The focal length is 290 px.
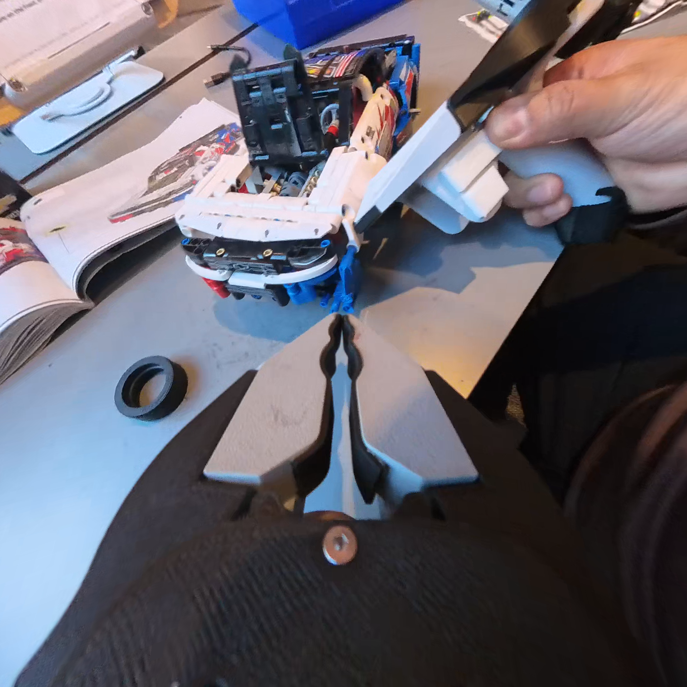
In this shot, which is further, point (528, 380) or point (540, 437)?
point (528, 380)

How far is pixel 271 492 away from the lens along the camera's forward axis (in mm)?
64

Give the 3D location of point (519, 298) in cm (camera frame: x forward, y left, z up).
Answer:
(18.6, -11.4, 2.9)

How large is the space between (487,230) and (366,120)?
0.380 ft

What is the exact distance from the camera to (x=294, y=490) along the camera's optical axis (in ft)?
0.233

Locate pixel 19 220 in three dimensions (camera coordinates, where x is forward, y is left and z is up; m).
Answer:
(0.333, 0.375, 0.142)

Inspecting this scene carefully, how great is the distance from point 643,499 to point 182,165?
0.485m

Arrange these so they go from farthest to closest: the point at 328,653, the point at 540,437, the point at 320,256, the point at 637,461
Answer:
the point at 540,437, the point at 637,461, the point at 320,256, the point at 328,653

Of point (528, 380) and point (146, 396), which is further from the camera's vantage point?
point (528, 380)

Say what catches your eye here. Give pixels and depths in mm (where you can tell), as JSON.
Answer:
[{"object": "black cable", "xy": [219, 78]}, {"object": "lego car", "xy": [282, 208], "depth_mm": 163}, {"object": "grey table", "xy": [67, 446], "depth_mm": 195}, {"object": "open instruction book", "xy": [111, 193], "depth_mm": 312}, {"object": "loose black tire", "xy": [151, 387], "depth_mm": 205}, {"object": "blue box", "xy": [316, 18], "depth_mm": 387}]

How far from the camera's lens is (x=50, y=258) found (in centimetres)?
25.8

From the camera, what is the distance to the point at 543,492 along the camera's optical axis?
0.061 meters

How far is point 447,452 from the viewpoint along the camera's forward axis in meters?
0.069

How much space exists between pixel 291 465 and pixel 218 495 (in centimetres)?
1.6

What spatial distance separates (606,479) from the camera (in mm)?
196

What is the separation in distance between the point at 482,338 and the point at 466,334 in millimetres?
10

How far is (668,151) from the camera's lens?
0.455 ft

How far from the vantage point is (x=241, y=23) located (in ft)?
1.658
